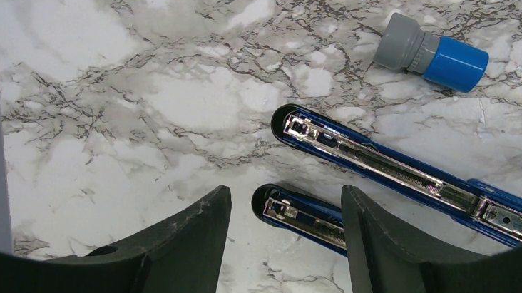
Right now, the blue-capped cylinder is 127 mm from the gripper tips.
